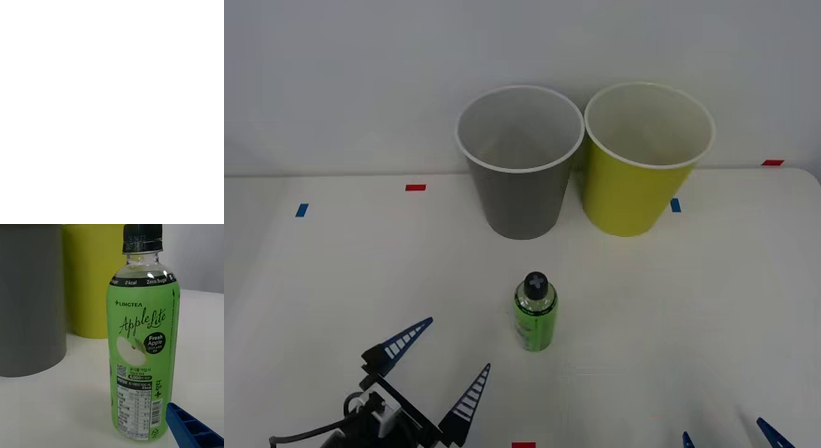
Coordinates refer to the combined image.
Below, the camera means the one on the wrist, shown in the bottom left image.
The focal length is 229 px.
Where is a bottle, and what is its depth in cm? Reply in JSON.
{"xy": [142, 334], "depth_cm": 18.3}
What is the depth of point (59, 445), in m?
0.24
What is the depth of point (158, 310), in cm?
17.4
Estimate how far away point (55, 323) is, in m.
0.38
